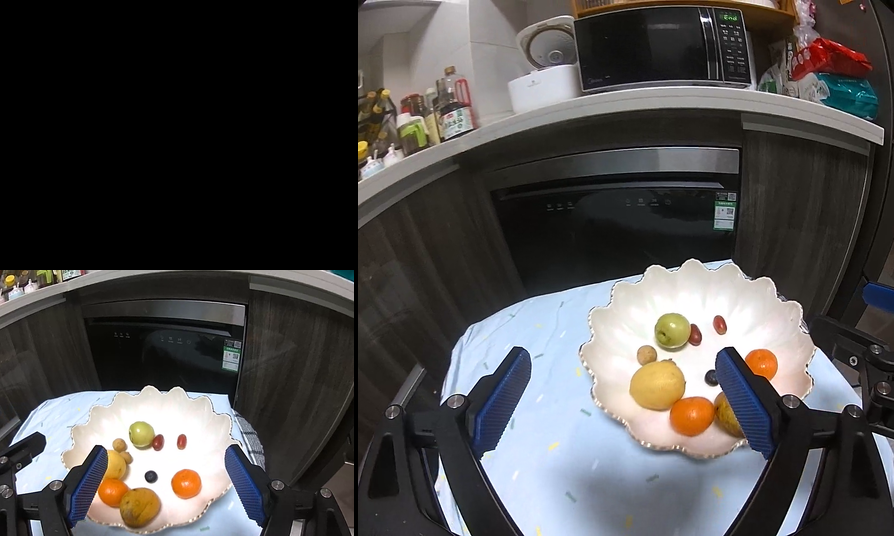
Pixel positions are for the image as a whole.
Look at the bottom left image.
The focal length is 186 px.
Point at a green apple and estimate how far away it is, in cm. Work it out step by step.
Position in the image: (141, 434)
Edge pixels: (140, 421), (143, 448)
Span in pixels = sqrt((143 - 140)^2 + (448 - 421)^2) = 27 px
Real span ≈ 4.9 cm
Depth = focal length * real span / span in pixels = 186 * 4.9 / 27 = 33.8 cm
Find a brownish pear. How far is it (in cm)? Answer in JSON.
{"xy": [139, 506], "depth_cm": 20.0}
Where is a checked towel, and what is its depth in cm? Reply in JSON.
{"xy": [249, 439], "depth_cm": 34.1}
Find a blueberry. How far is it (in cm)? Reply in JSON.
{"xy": [151, 476], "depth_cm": 27.8}
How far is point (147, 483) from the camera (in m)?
0.280
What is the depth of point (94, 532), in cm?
21.4
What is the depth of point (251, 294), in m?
0.330
